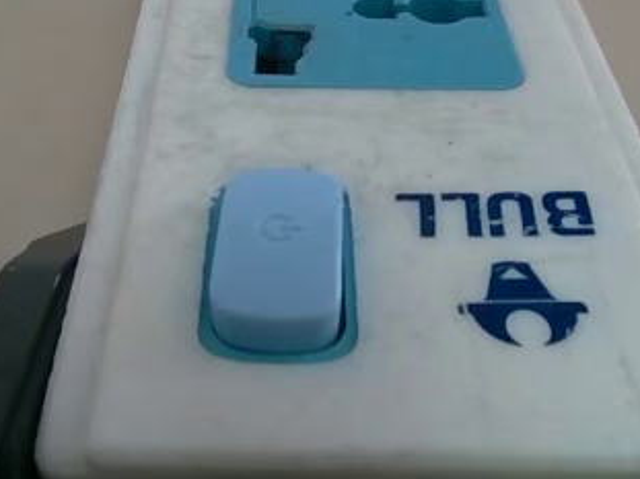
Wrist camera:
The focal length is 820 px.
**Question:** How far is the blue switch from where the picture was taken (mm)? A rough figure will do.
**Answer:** about 66 millimeters

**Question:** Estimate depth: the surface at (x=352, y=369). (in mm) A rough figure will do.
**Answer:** about 64 millimeters

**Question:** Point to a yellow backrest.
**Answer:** No yellow backrest in view, so I can't say.

